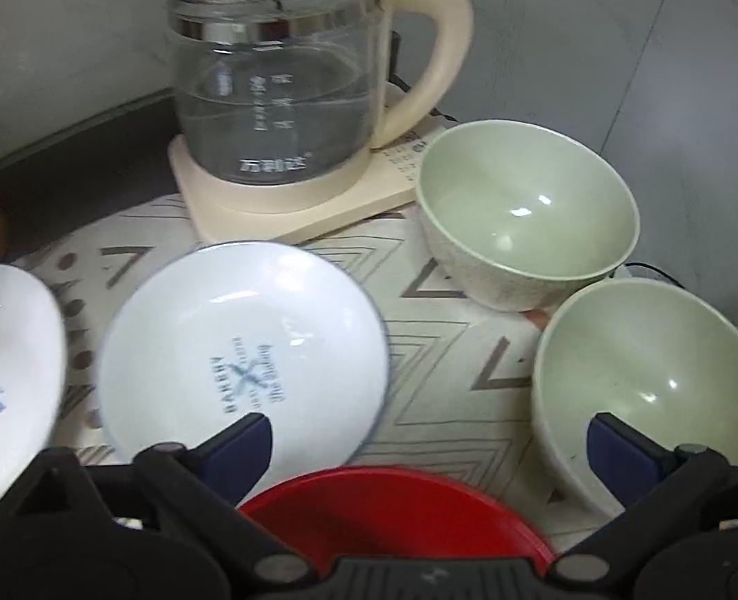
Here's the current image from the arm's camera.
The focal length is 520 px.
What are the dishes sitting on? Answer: A patterned cloth with brown geometric shapes
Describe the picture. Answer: A gripper reaches over a patterned cloth holding white plates, two pale green bowls, a red dish and a glass kettle on a cream base.
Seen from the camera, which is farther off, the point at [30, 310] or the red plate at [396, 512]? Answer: point at [30, 310]
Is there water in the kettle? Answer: Yes, the kettle has water in it.
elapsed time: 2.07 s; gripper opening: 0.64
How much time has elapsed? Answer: The elapsed time is 2.07 s.
